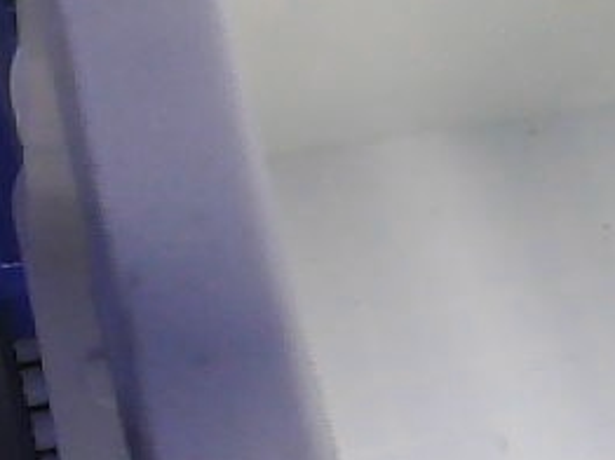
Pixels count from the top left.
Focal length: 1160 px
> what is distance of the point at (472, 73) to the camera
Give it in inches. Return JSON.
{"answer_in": 12.4}
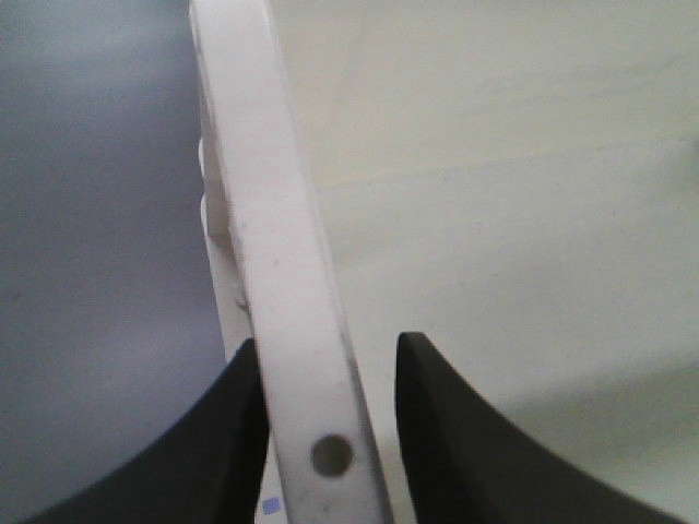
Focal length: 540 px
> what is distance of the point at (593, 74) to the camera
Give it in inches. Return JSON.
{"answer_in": 12.1}
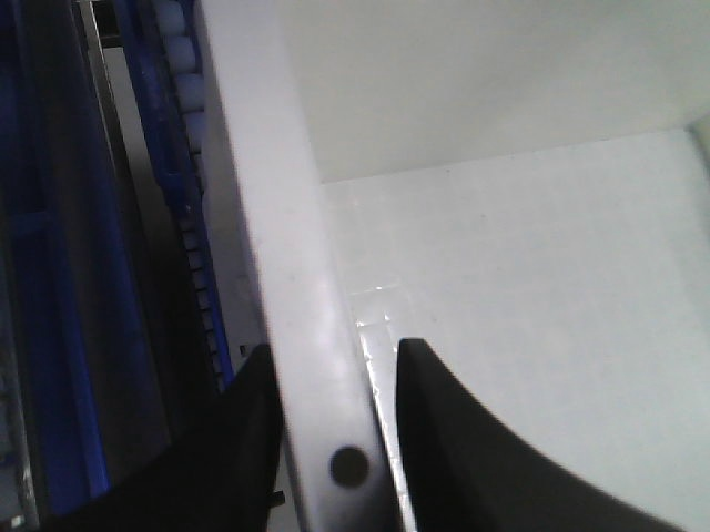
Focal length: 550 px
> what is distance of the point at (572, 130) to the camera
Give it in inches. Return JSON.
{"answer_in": 13.9}
